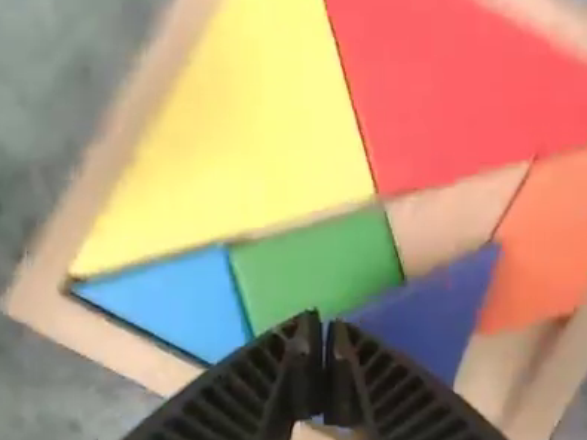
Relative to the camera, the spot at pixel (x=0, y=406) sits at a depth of 162 millimetres.
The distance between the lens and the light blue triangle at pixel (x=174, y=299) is 150 millimetres.
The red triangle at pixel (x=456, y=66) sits 143 millimetres from the camera.
